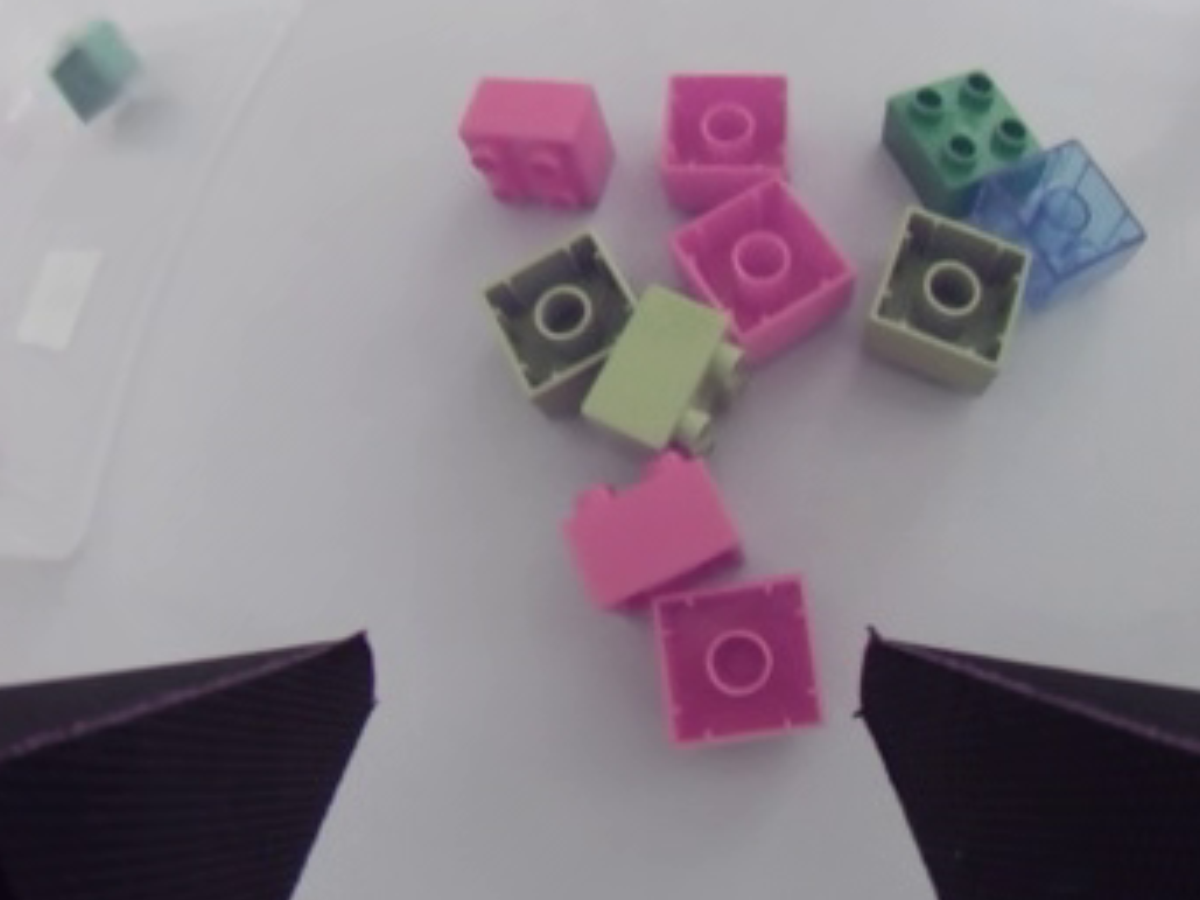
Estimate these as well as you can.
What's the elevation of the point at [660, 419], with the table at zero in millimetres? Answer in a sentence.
Its height is 30 mm.
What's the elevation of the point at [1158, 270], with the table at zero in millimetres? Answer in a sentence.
It's 0 mm up.
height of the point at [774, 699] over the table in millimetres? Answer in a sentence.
Its height is 16 mm.
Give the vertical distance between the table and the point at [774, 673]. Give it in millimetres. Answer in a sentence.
Its height is 15 mm.
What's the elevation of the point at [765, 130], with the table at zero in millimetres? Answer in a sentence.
Its height is 17 mm.
